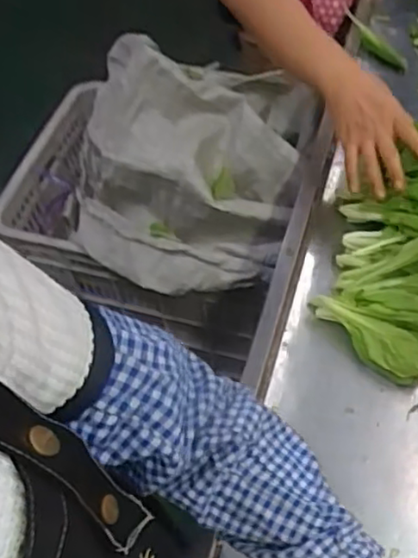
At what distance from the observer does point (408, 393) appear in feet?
2.089

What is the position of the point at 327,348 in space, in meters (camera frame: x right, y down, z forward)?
(0.129, 0.076, 0.685)

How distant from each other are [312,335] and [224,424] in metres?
0.294

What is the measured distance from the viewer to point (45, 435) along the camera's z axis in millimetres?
291

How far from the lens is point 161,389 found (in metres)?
0.387

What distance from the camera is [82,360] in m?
0.348

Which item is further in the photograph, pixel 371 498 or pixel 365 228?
pixel 365 228

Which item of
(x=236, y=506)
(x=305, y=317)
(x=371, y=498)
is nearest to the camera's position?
(x=236, y=506)

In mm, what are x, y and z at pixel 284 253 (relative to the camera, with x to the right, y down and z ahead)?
(87, -26, 729)

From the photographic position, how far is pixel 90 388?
0.368 meters

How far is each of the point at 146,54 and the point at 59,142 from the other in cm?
42.7

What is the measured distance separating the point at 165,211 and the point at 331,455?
50.9 cm

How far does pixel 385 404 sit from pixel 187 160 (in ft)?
1.498

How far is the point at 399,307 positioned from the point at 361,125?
21.4cm

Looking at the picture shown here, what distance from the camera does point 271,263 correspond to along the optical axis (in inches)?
38.49

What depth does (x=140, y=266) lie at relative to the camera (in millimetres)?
1024

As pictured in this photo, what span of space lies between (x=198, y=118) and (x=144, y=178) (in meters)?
0.111

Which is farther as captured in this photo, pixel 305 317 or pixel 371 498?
pixel 305 317

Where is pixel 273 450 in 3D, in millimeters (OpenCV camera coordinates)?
(47, 126, 453)

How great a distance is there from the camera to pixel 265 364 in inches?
25.69

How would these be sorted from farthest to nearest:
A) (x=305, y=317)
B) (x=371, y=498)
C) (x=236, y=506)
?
1. (x=305, y=317)
2. (x=371, y=498)
3. (x=236, y=506)

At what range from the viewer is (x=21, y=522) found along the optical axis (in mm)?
267
